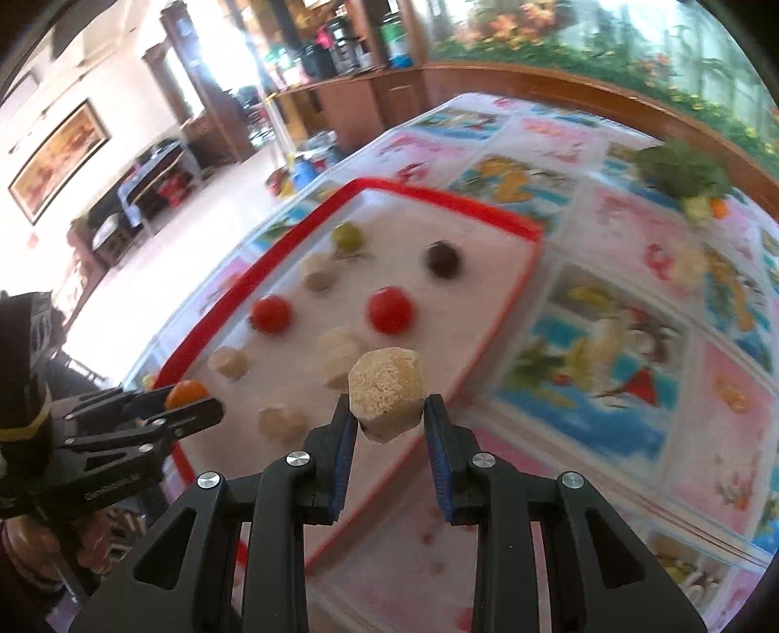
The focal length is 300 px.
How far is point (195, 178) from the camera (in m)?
2.83
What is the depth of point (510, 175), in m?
0.28
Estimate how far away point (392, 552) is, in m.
0.13
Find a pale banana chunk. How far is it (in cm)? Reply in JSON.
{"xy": [386, 392], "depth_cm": 10.7}
